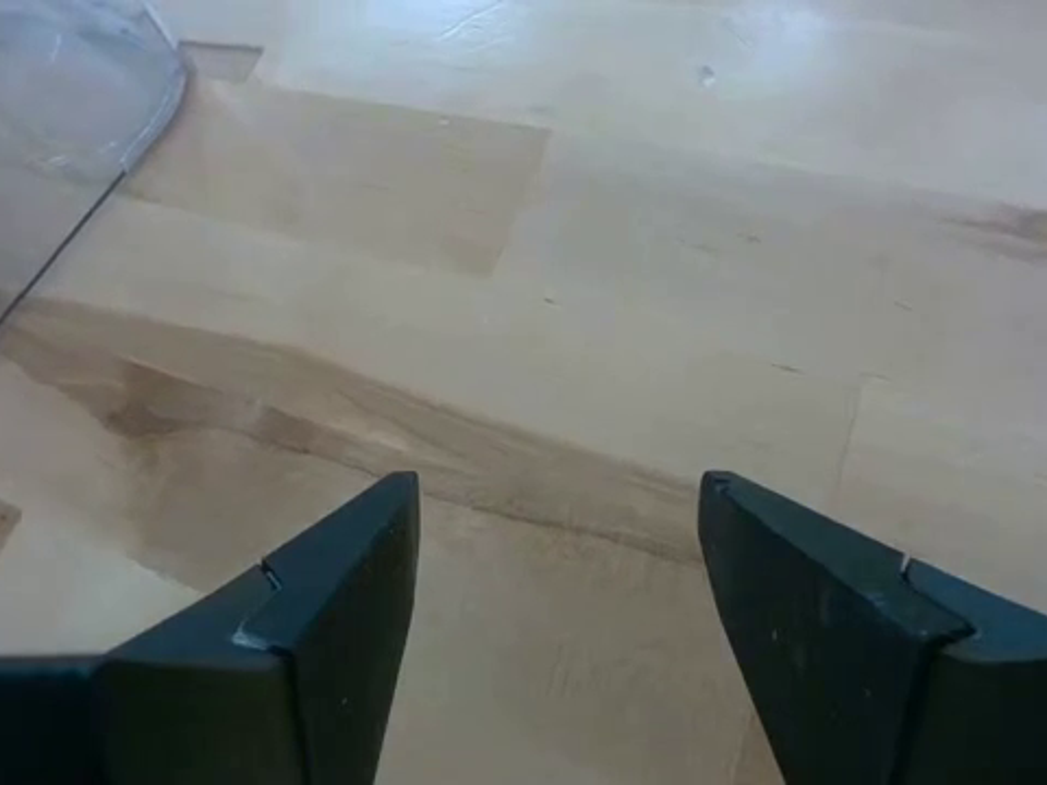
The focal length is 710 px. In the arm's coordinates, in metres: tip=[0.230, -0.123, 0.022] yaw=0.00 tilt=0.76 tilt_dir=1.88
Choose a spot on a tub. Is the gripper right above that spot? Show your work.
Tub: at (57, 83)
Going straight down, the gripper lands at: (609, 544)
Offset right in the image ≈ -0.168 m
Offset up in the image ≈ 0.150 m
Image right, in the arm's axes = (cos(yaw), sin(yaw)) = (cos(0.00), sin(0.00)) = (1.000, 0.000)
Image up, in the arm's axes = (-sin(yaw), cos(yaw)) = (0.000, 1.000)
Move = offset right × image right + offset up × image up = -0.168 × (1.000, 0.000) + 0.150 × (0.000, 1.000) = (-0.168, 0.150) m
New position = tip + move = (0.230, -0.123) + (-0.168, 0.150) = (0.062, 0.027) m
Distance to move = √((-0.168)² + 0.150²) = 0.225 m
Lined up (within 0.02 m)? 0.225 ≥ 0.02, so no
